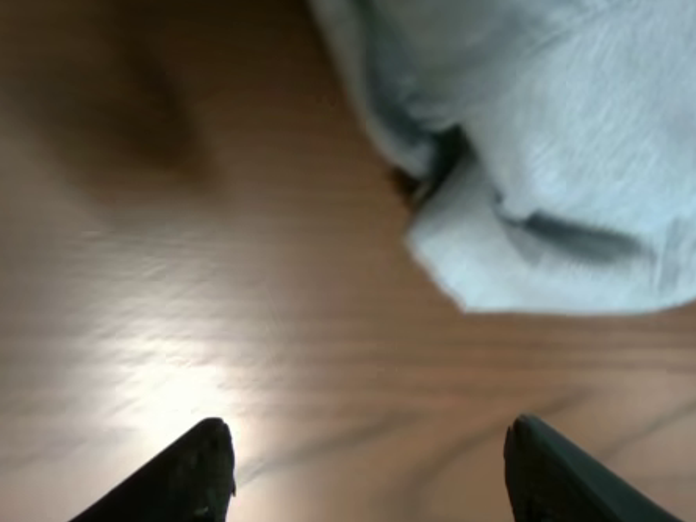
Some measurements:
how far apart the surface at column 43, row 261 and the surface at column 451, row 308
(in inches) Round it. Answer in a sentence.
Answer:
The surface at column 43, row 261 and the surface at column 451, row 308 are 5 in apart.
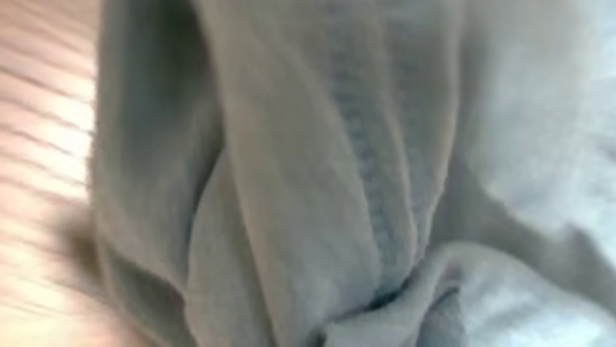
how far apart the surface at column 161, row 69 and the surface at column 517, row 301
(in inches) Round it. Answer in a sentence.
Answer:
The surface at column 161, row 69 and the surface at column 517, row 301 are 4 in apart.
